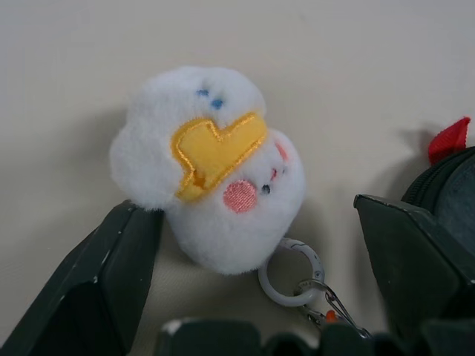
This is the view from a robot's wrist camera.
Operator: To grasp the plush charm at (x=197, y=155), what opening width is needed (centimeters)? Leave out the unit.
Robot: 6.0
Operator: distance from camera to the plush charm at (x=197, y=155) (centimeters)? Leave out the unit.
Robot: 8.0
